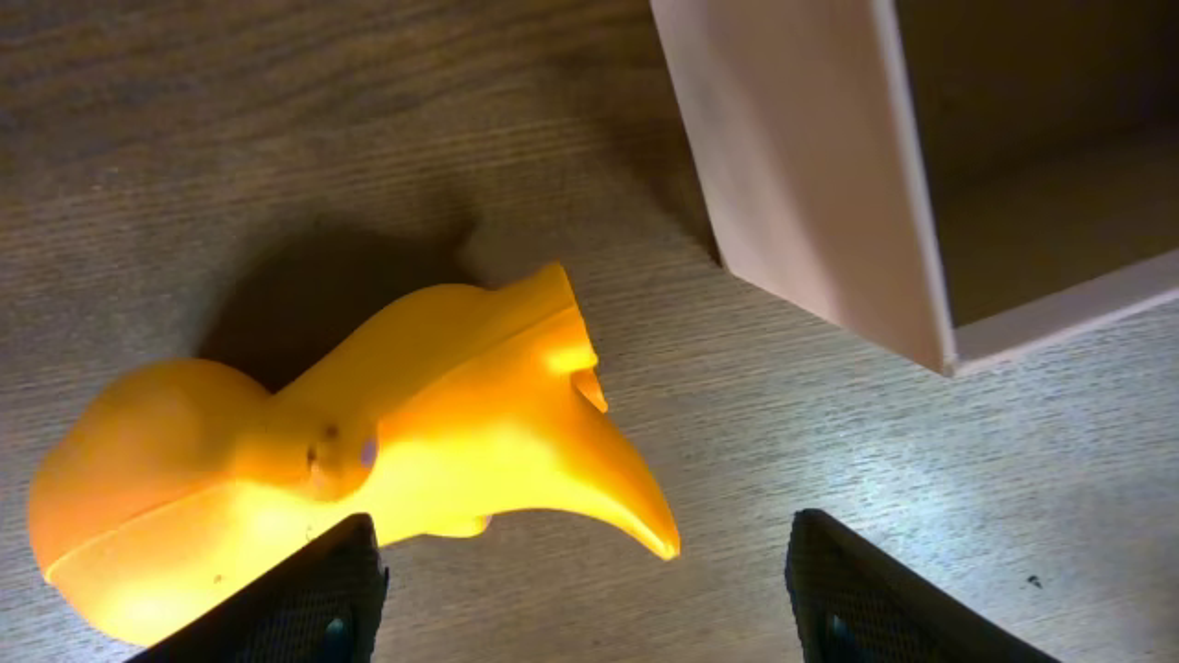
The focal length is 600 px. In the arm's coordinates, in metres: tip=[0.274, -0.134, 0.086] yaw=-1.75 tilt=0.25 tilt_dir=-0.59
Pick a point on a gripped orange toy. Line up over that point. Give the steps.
Gripped orange toy: at (439, 430)
Going straight down, the gripper lands at: (569, 442)
Offset right in the picture ≈ -0.028 m
Offset up in the picture ≈ 0.004 m
Picture right, in the arm's axes = (cos(yaw), sin(yaw)) = (cos(-1.75), sin(-1.75)) = (-0.178, -0.984)
Picture up, in the arm's axes = (-sin(yaw), cos(yaw)) = (0.984, -0.178)
Move = offset right × picture right + offset up × picture up = -0.028 × (-0.178, -0.984) + 0.004 × (0.984, -0.178) = (0.009, 0.027) m
Target = tip + move = (0.274, -0.134) + (0.009, 0.027) = (0.283, -0.107) m
Length of the move = √(0.009² + 0.027²) = 0.028 m
Lined up before the move (within 0.02 m)? 0.028 ≥ 0.02, so no
